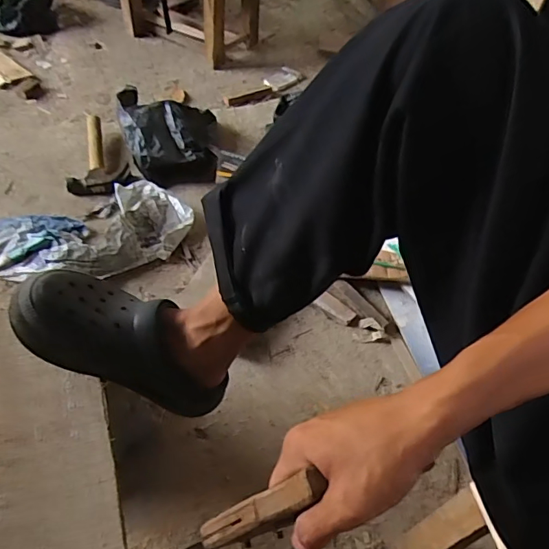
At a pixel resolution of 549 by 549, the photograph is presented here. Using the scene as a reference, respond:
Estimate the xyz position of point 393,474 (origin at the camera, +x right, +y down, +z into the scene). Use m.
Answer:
(0.067, 0.112, 0.261)

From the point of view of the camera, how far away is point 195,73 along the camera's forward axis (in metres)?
1.356

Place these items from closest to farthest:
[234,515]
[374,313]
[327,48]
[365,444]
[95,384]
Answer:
[365,444] → [234,515] → [95,384] → [374,313] → [327,48]

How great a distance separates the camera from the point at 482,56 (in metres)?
0.311

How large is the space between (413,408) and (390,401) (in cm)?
1.6

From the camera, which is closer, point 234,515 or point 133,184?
point 234,515

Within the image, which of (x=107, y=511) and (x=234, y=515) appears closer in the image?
(x=234, y=515)

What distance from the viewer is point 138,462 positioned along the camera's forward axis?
2.155 feet

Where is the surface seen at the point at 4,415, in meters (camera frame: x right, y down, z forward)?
(-0.307, 0.162, 0.548)

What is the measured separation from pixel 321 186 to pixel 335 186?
0.041 ft

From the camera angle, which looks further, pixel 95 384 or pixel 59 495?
pixel 95 384

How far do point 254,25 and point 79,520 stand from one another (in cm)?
138.7

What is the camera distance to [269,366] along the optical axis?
785mm

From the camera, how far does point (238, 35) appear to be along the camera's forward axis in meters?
1.464

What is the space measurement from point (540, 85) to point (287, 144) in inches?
8.02

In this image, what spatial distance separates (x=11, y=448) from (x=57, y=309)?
0.163 m

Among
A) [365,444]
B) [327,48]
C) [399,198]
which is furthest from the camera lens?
[327,48]

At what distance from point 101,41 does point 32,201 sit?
66.3 centimetres

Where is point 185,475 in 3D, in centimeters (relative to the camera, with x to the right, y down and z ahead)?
(-12.5, 28.3, 66.2)

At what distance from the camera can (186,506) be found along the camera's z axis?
631 millimetres

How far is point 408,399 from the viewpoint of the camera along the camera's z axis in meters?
0.286

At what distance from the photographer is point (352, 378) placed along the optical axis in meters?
0.774

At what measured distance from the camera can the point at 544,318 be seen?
29.2 cm
